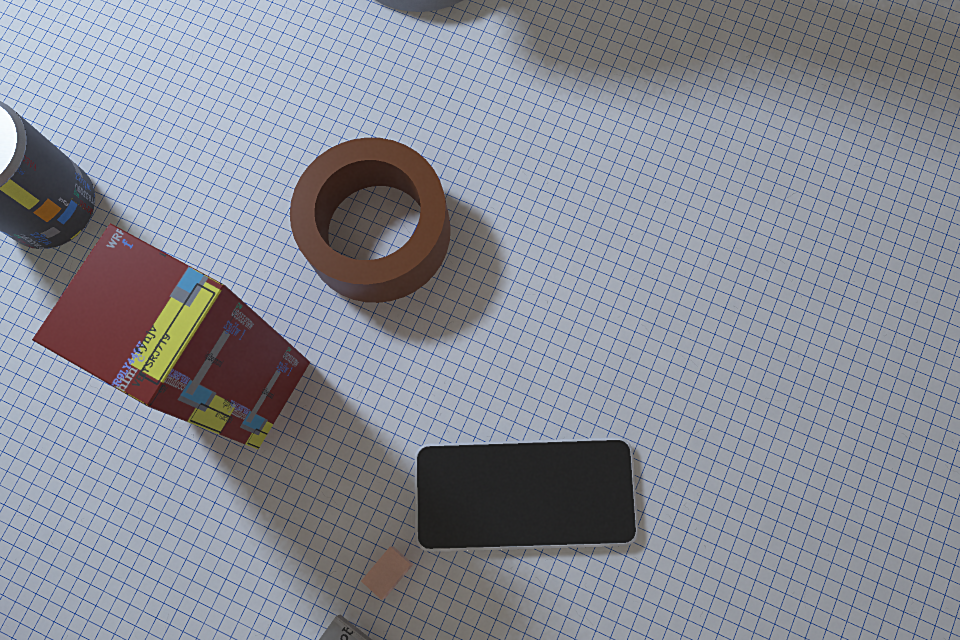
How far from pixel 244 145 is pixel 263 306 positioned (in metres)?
0.134

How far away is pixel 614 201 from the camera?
686mm

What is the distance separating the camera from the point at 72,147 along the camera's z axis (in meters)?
0.717

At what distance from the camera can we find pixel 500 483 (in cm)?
62.9

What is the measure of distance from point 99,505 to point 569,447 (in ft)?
1.108

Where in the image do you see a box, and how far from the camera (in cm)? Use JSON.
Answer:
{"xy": [173, 339], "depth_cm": 46.5}

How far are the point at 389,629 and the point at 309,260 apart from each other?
260 millimetres

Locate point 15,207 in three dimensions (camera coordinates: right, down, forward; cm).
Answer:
(-32.0, -7.7, 62.2)

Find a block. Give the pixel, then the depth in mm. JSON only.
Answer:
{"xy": [387, 572], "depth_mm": 608}

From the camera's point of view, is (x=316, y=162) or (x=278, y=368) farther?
(x=316, y=162)

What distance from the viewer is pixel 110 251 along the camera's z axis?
479mm

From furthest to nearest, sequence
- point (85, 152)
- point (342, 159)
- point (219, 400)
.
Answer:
point (85, 152) > point (342, 159) > point (219, 400)

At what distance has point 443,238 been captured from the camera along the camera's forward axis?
2.135ft

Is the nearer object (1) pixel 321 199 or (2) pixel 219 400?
(2) pixel 219 400

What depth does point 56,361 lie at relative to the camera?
0.674 meters

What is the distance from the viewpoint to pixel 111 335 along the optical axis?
0.467 metres

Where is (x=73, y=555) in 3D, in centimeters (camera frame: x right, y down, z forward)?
(-28.7, 16.6, 63.8)

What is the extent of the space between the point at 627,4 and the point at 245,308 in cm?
41.4

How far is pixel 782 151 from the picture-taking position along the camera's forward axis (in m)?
0.690
